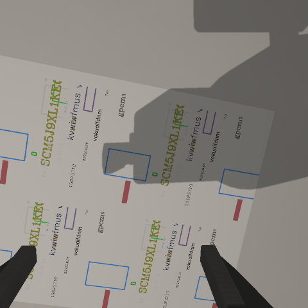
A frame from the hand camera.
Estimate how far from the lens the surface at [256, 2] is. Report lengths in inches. Looks like 8.8 inches.
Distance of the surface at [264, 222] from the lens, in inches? Maybe 9.9 inches.
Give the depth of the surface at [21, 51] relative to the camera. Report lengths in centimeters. I'd estimate 20.0 centimeters.
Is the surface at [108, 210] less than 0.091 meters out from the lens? no
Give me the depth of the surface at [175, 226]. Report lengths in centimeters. 23.8 centimeters from the camera.
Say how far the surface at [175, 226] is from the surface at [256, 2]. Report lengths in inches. That's roughly 8.0 inches.
